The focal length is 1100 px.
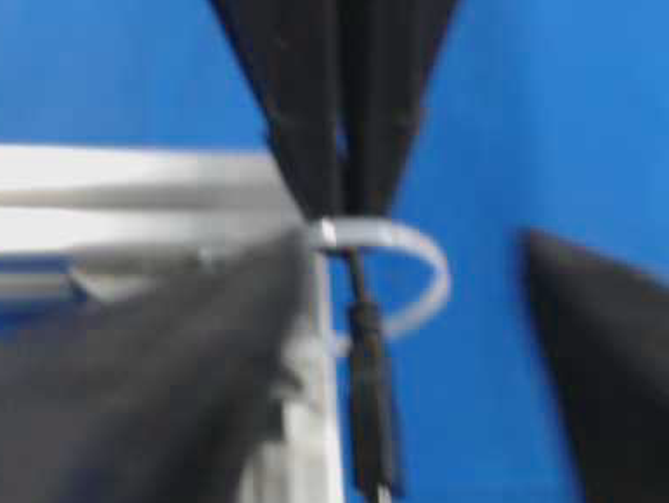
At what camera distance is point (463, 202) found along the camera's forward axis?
1.015 feet

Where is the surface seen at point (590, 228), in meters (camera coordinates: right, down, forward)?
(0.072, -0.007, 0.309)

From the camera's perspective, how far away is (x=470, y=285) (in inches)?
11.57

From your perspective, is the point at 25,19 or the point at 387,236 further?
the point at 25,19

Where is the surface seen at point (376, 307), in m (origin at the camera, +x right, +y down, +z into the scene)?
(0.008, 0.011, 0.210)

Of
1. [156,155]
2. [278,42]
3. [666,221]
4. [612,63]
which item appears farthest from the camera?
[612,63]

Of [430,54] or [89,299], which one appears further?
[89,299]

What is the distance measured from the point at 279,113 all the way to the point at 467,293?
108 millimetres

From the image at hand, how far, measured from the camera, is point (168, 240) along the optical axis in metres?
0.256

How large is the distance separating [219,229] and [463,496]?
85 millimetres

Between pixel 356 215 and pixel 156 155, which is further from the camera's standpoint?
pixel 156 155

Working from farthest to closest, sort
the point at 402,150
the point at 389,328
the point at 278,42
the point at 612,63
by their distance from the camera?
the point at 612,63
the point at 389,328
the point at 402,150
the point at 278,42

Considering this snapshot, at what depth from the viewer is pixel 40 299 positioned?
10.60 inches

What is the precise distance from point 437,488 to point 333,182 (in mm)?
90

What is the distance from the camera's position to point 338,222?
8.10 inches

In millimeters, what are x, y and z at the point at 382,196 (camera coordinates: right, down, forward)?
(9, -11, 214)

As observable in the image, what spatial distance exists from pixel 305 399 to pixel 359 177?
5.2cm

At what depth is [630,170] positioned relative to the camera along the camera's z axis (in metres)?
0.323

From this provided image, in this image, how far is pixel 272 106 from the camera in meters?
0.200

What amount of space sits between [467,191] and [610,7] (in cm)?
9.9

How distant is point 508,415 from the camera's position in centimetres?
27.3

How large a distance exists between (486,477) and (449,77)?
0.426 feet

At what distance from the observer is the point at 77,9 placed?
335 mm
